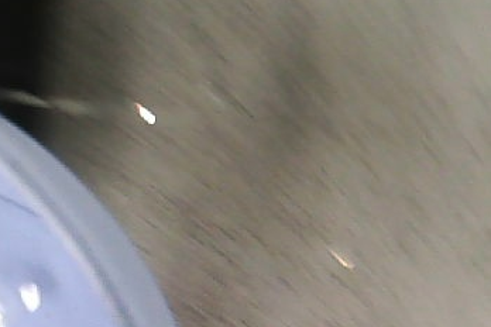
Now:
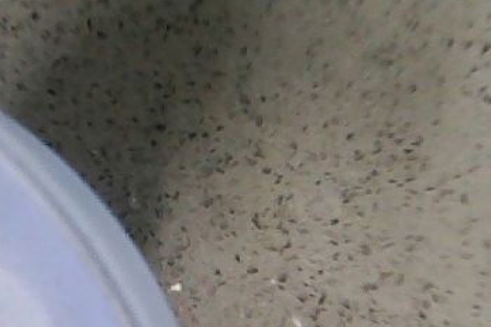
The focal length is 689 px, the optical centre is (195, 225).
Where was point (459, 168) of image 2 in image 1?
out of view
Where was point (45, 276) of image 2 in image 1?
out of view
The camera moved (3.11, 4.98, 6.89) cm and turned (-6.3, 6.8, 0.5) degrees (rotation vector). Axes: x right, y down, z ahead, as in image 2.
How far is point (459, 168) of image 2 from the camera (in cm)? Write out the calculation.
Match in image 1: out of view, so can't triangulate
Depth by eye ≈ 19.5 cm
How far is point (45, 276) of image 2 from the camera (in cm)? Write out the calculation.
Match in image 1: out of view, so can't triangulate
Depth by eye ≈ 13.8 cm
